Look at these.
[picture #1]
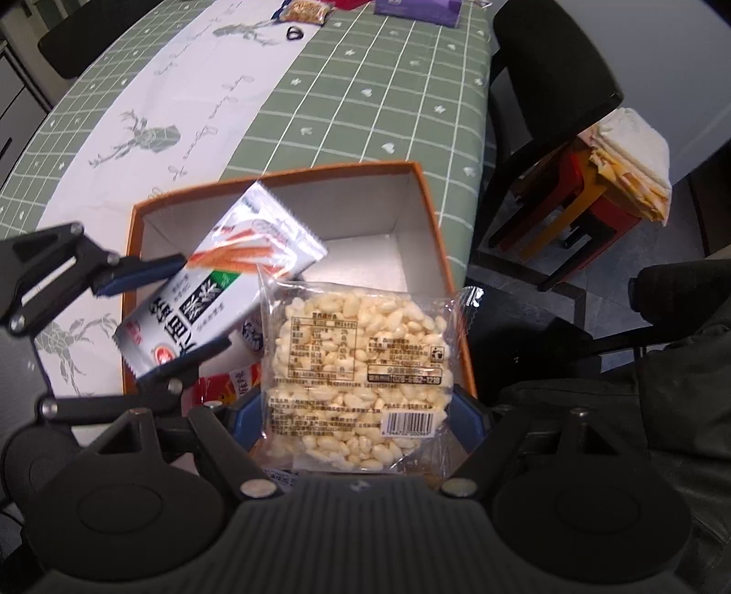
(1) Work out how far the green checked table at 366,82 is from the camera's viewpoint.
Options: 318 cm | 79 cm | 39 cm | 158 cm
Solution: 39 cm
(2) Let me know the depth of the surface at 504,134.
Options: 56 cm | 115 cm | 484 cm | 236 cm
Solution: 56 cm
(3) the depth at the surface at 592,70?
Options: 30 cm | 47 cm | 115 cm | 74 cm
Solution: 30 cm
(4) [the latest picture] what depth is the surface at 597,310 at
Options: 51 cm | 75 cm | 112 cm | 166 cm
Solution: 112 cm
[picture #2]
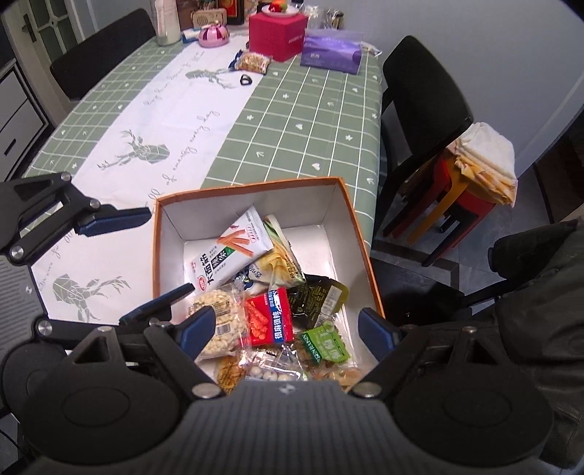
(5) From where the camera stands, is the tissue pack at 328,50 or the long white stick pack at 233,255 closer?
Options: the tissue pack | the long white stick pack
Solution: the long white stick pack
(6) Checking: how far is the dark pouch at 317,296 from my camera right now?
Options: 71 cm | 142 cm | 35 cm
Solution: 35 cm
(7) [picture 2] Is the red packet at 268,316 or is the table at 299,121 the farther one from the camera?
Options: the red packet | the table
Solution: the table
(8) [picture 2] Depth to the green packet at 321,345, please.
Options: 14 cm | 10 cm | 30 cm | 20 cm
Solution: 30 cm
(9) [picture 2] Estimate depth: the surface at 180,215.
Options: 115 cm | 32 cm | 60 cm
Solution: 32 cm
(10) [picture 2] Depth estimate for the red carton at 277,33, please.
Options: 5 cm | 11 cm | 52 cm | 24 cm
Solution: 52 cm
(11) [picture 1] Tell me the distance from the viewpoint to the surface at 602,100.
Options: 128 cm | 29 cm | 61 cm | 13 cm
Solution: 29 cm
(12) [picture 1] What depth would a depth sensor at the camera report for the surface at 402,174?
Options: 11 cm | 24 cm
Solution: 24 cm
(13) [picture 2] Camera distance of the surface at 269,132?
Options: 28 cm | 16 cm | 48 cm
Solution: 48 cm
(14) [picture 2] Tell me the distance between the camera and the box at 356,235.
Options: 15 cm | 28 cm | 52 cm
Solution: 28 cm
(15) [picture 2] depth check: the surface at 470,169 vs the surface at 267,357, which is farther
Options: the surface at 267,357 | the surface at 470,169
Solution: the surface at 470,169
